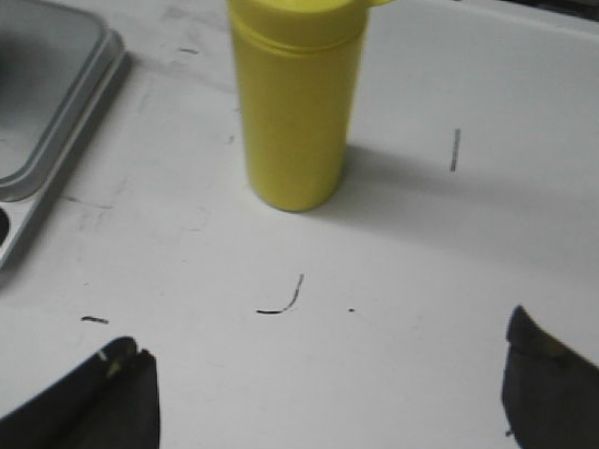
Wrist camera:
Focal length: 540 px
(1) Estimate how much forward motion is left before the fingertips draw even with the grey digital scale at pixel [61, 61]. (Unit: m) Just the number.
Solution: 0.256
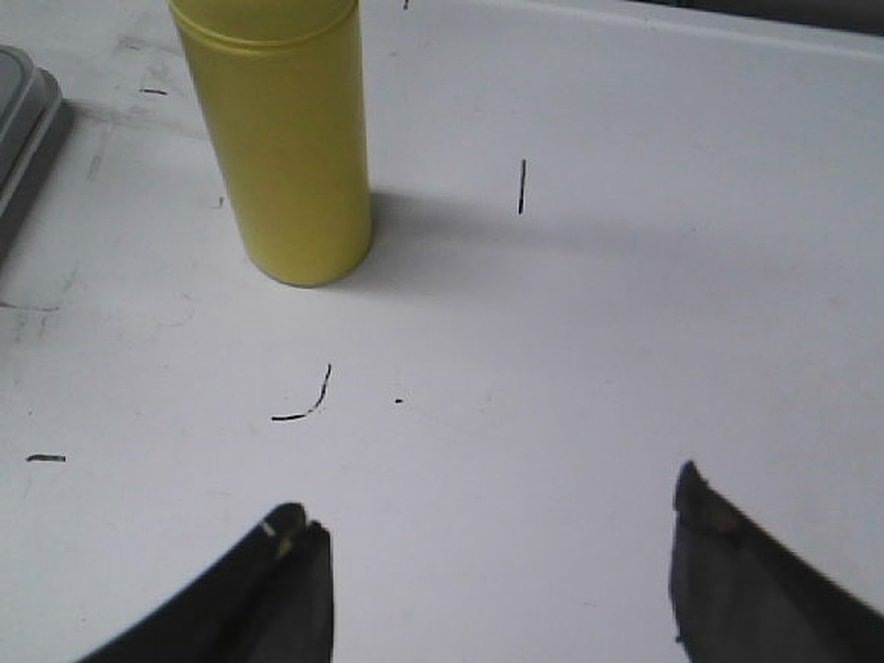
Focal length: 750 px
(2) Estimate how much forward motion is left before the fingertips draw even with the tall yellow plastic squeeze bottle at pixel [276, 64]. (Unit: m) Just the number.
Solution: 0.169
